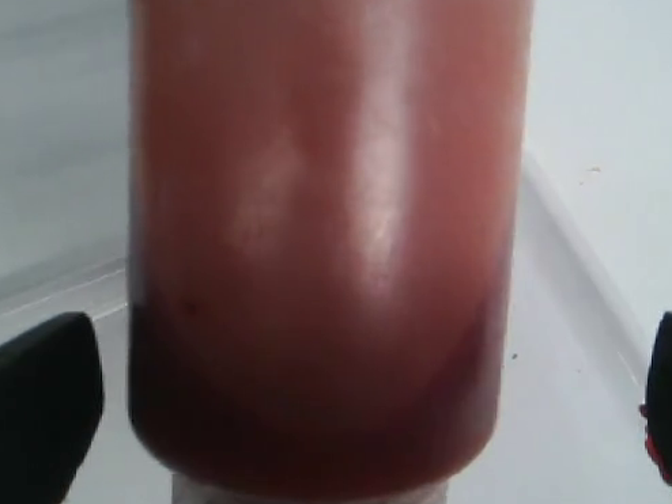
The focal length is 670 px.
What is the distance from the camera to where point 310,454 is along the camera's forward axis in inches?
3.63

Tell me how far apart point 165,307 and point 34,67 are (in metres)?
0.206

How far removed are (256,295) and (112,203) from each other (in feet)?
0.572

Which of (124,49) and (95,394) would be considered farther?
(124,49)

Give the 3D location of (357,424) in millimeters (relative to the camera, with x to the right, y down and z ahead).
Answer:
(3, 23, 92)

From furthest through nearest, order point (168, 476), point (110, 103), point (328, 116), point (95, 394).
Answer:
point (110, 103)
point (168, 476)
point (95, 394)
point (328, 116)

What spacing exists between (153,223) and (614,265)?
0.206m

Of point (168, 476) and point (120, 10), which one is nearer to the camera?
point (168, 476)

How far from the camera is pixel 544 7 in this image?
289 mm

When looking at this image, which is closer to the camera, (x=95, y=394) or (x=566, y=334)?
(x=95, y=394)

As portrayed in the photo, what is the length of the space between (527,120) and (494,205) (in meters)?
0.188

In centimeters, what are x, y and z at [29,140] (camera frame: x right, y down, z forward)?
(-11.2, -4.1, 25.1)

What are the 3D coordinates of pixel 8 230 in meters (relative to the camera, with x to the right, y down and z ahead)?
(-0.114, -0.008, 0.241)

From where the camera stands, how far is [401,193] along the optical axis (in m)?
0.088

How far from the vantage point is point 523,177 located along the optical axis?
0.854 ft

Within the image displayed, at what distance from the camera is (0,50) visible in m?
0.261

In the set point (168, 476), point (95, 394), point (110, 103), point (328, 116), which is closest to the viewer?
point (328, 116)

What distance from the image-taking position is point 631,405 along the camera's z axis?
0.235 metres

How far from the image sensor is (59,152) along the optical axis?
0.823 ft

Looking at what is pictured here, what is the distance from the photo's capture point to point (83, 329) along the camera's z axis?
118mm

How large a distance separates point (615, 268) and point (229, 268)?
203mm

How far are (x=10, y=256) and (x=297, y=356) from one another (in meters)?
0.183

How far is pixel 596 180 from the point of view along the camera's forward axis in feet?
0.865
